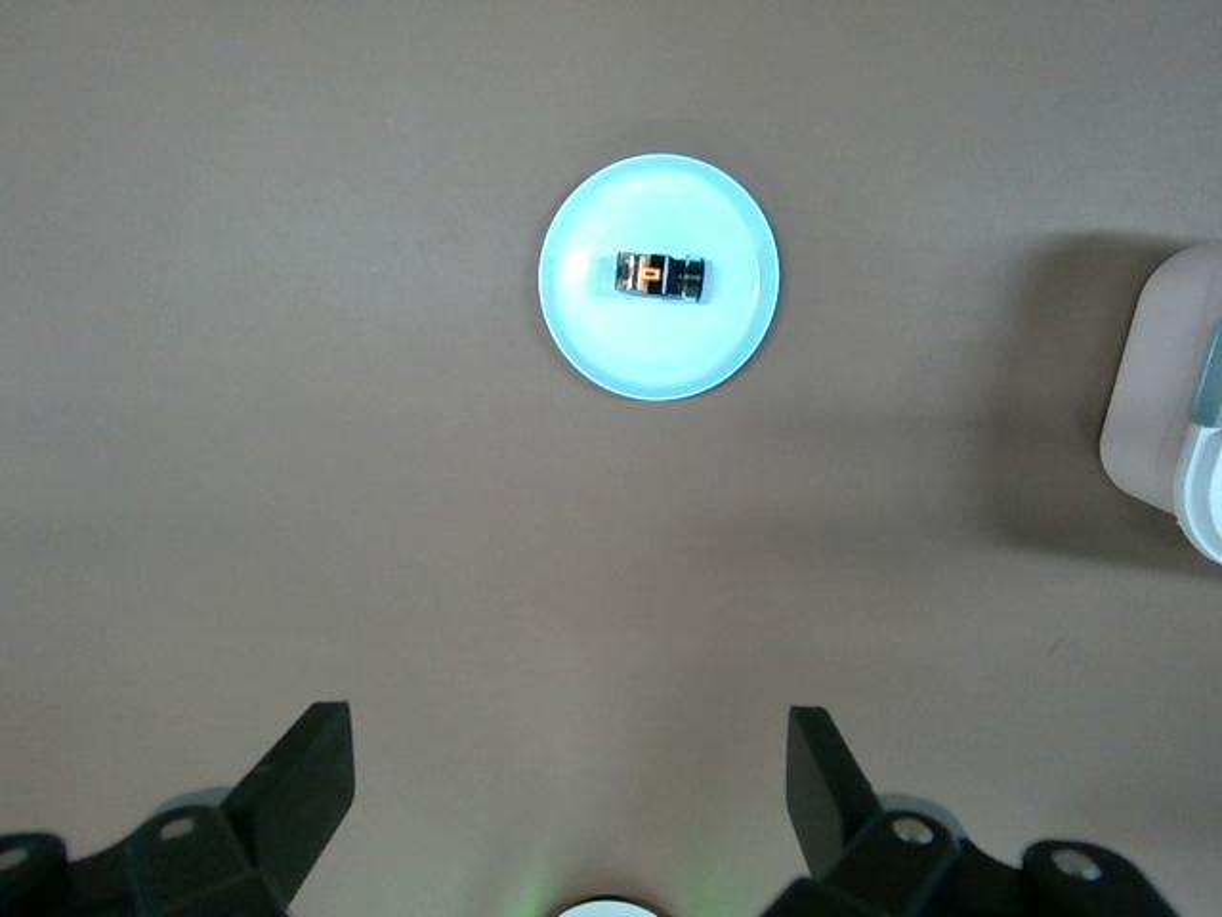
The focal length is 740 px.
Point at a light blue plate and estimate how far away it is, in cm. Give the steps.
Pixel: (646, 348)
Opposite edges: (658, 155), (658, 400)
Span in pixels = 400 − 155 = 245 px
Actual span ≈ 18.6 cm
Depth = focal length × actual span / span in pixels = 740 × 18.6 / 245 = 56.2 cm
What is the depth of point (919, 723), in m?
0.65
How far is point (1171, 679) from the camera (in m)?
0.63
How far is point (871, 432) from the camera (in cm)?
60.4
